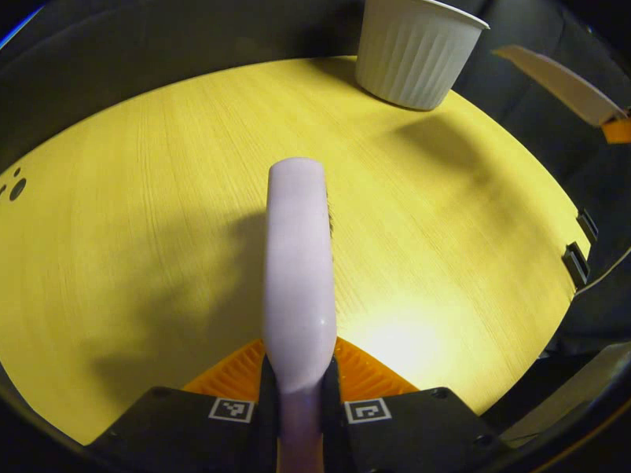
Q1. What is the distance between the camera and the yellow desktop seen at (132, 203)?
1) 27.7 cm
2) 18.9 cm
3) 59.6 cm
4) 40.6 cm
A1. 2) 18.9 cm

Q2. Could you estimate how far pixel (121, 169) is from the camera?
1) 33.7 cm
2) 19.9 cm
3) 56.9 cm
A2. 2) 19.9 cm

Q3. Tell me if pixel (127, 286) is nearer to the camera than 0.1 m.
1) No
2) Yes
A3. 1) No

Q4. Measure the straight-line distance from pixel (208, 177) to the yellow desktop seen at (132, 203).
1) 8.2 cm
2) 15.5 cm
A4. 1) 8.2 cm

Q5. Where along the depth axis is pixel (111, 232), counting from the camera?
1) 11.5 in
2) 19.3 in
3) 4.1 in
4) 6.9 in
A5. 4) 6.9 in

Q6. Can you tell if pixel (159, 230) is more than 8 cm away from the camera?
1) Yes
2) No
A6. 1) Yes

